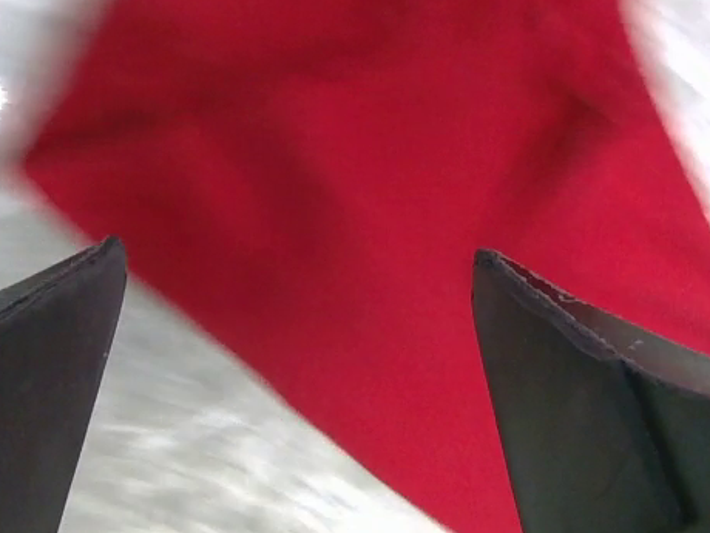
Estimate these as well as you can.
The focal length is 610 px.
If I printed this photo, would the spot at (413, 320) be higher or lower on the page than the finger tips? lower
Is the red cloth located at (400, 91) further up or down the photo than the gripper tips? up
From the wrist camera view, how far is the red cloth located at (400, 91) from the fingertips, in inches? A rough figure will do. 5 inches
